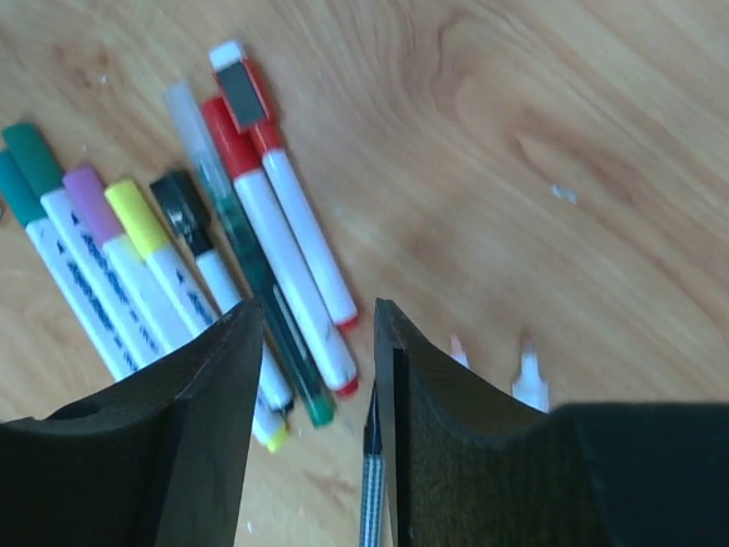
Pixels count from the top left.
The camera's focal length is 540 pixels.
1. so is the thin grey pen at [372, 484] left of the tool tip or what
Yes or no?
No
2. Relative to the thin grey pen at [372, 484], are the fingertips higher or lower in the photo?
Higher
